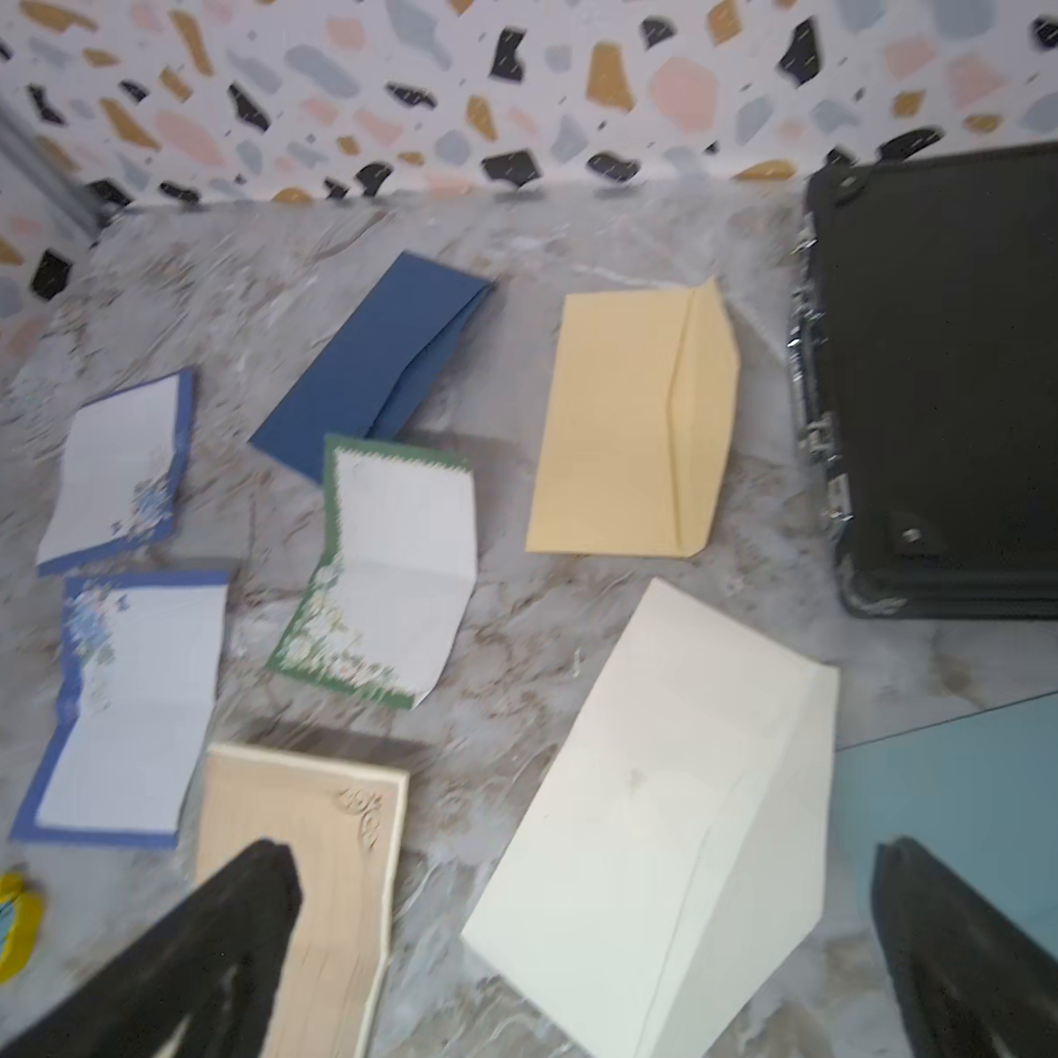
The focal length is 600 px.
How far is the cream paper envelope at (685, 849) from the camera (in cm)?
29.9
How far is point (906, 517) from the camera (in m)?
0.31
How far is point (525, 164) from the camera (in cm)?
57.5
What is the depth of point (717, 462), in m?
0.39
